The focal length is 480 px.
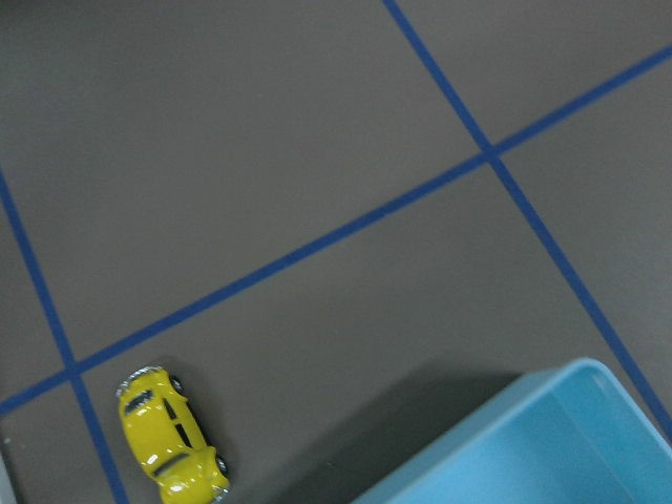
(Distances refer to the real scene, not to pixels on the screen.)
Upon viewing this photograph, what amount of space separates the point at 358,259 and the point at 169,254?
6.38 inches

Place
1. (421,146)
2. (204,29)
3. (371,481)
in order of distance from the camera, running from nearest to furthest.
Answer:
(371,481)
(421,146)
(204,29)

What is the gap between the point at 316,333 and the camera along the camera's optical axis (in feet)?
1.279

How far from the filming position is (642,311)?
37.1 cm

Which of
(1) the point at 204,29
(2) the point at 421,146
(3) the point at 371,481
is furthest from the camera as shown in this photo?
(1) the point at 204,29

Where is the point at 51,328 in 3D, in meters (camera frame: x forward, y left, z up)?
(0.410, 0.241, -0.066)

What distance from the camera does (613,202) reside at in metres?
0.390

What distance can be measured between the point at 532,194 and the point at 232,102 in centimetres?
27.4

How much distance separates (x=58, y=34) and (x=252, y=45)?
0.655 feet

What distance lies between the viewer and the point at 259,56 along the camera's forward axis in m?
0.447

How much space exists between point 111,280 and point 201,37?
0.241 meters

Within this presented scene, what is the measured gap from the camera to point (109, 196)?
16.96 inches

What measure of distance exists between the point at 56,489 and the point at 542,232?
43.9 cm

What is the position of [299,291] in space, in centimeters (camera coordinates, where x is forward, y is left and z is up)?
(39.8, 3.0, -3.4)

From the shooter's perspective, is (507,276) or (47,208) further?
(47,208)

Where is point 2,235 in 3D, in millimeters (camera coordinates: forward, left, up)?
(431, 298, 13)

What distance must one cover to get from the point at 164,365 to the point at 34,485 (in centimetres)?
13.8

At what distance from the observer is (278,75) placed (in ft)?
1.448

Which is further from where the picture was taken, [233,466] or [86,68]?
[86,68]

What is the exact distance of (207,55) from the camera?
1.489 ft

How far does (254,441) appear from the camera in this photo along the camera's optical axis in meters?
0.377

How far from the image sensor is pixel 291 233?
0.409 metres

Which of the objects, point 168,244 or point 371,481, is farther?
point 168,244
